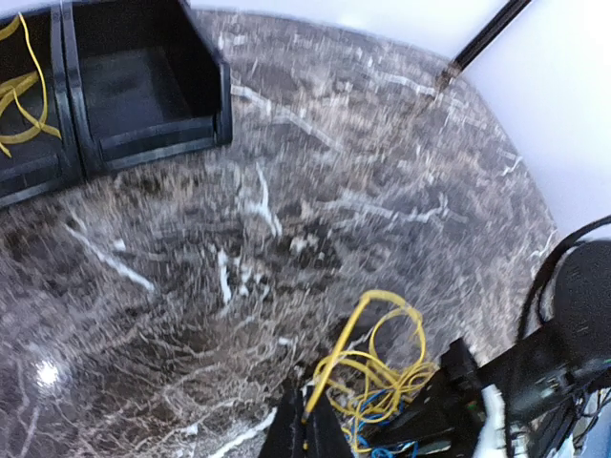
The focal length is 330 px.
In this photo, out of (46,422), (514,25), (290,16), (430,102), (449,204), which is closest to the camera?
(46,422)

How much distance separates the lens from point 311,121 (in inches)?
13.78

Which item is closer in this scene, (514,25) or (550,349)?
(550,349)

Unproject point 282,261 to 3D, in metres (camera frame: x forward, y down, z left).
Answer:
(0.264, 0.026, 0.012)

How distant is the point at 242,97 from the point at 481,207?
1.178 ft

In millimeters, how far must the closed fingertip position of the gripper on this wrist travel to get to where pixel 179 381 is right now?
139

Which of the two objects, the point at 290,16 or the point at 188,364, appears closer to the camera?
the point at 188,364

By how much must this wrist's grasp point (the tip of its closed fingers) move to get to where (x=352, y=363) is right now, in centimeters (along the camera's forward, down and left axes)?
(15.7, 5.4, -4.2)

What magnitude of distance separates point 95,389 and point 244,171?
8.41 inches

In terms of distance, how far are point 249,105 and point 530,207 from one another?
20.96 inches

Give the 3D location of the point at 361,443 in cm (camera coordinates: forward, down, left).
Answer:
(21.8, 16.8, -5.0)

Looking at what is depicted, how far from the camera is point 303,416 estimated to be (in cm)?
7.8

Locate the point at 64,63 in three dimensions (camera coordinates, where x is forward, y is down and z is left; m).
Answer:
(0.168, -0.117, 0.163)

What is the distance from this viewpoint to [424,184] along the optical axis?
385mm

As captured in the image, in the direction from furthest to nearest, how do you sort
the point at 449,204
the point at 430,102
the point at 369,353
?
the point at 430,102 → the point at 449,204 → the point at 369,353

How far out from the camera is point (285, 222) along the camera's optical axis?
0.922 ft

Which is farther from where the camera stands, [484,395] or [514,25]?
[514,25]

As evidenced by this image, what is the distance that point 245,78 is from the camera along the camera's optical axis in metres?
0.340

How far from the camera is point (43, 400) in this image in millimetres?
149

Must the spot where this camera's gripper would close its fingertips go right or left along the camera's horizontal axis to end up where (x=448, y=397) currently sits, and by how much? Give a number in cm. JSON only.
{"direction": "right", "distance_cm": 9.2}

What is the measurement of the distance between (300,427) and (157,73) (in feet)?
1.104

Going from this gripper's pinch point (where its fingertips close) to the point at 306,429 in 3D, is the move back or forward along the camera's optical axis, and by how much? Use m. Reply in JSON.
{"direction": "back", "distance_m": 0.022}

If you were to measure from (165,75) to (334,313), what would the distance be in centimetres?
28.4

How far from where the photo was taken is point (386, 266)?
305 mm

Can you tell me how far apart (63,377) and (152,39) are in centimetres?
32.6

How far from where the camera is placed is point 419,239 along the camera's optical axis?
33.9 cm

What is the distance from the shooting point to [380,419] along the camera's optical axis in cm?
22.9
